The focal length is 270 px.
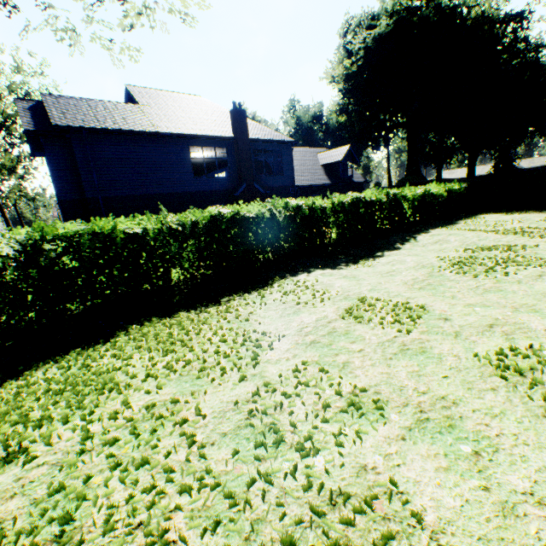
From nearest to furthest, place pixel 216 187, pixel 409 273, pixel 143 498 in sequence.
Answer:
pixel 143 498, pixel 409 273, pixel 216 187

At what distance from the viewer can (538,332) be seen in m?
4.21

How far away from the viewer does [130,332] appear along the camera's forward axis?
5.79 m

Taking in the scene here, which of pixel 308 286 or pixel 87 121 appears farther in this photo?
pixel 87 121

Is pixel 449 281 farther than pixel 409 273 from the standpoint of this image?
No

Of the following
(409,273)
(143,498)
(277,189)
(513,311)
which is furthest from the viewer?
(277,189)

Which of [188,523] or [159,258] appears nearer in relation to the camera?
[188,523]

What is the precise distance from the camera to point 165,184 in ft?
55.6

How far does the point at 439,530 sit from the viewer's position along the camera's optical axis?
193 centimetres

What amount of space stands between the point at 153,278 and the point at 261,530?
6910 millimetres

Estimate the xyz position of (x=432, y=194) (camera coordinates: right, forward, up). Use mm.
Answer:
(10364, 17688, 5058)

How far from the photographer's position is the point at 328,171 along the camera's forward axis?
90.6 feet

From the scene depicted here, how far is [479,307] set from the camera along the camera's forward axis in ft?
17.5

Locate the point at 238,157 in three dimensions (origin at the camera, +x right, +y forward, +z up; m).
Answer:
(-2.45, 19.36, 8.20)

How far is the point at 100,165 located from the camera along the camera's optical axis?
581 inches

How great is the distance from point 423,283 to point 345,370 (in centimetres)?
484

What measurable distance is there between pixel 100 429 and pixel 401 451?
3357 millimetres

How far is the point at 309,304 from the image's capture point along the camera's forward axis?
629 cm

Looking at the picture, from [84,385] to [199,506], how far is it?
2.94 metres

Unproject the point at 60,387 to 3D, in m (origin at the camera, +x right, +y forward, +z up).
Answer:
(-3.24, 4.16, -1.75)

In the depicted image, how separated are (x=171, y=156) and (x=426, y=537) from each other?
19051 mm

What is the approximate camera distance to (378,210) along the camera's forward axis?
1451 cm

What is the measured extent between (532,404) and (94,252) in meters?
8.60
